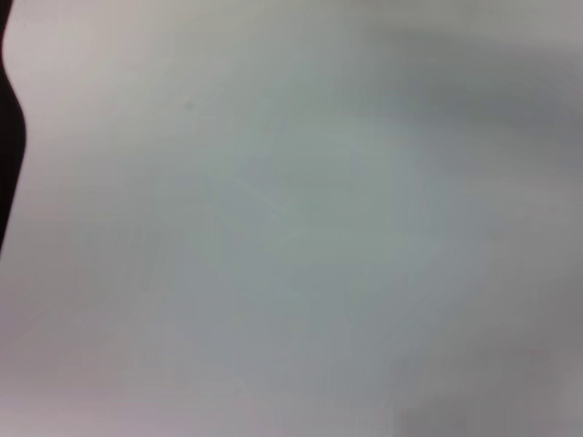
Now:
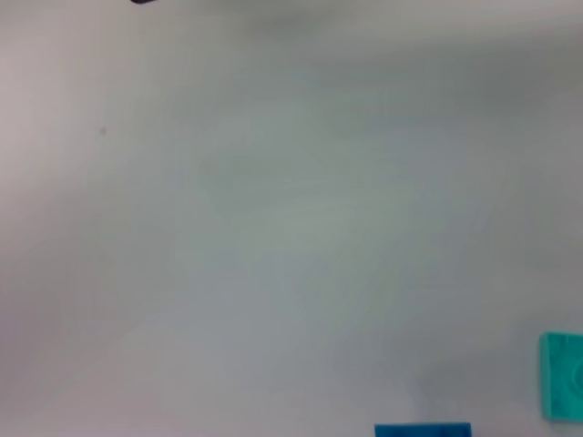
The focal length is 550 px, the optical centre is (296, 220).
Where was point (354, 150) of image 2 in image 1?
[450, 195]
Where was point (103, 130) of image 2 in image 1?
[190, 107]
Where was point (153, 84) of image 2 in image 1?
[252, 71]
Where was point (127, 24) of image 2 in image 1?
out of view
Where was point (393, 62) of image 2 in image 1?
[509, 111]
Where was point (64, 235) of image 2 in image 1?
[129, 209]
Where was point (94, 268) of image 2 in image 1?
[154, 251]
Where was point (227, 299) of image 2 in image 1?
[286, 320]
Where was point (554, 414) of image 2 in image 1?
out of view
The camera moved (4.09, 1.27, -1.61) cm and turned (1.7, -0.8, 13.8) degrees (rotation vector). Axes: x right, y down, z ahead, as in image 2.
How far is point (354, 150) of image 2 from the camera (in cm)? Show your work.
Same point in image 1: (450, 195)
Lens distortion: small
Without the rotation = (450, 195) rotated by (-1.7, 0.8, -13.8) degrees = (449, 174)
Shift in x = 449 - 354 = 95 px
Pixels from centre = 449 - 296 = 153 px
Depth = (focal length * move right - pixels from centre * move ahead) / shift = (550 * 4.09 - 153 * (-1.61)) / 95 = (2249.5 - (-246.33)) / 95 = 2495.83 / 95 = 26.3 cm
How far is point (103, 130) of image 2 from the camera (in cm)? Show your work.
Same point in image 1: (190, 107)
Lens distortion: small
Without the rotation = (190, 107) rotated by (-1.7, 0.8, -13.8) degrees = (177, 151)
Shift in x = 177 - 103 = 74 px
Pixels from centre = 177 - 296 = -119 px
Depth = (focal length * move right - pixels from centre * move ahead) / shift = (550 * 4.09 - (-119) * (-1.61)) / 74 = (2249.5 - 191.59) / 74 = 2057.91 / 74 = 27.8 cm
